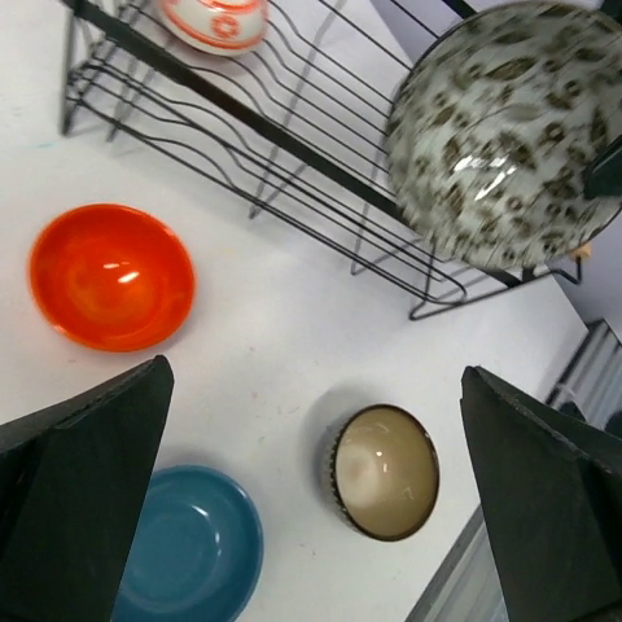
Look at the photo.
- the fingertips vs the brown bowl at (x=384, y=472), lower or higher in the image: Higher
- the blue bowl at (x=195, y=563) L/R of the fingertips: Left
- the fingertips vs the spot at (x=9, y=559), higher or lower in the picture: Higher
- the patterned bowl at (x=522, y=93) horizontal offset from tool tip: Right by 9.3 centimetres
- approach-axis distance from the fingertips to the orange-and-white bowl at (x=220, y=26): 43.1 centimetres
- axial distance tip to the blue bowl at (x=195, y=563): 1.3 centimetres
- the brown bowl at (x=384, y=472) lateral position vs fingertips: Right by 5.1 centimetres
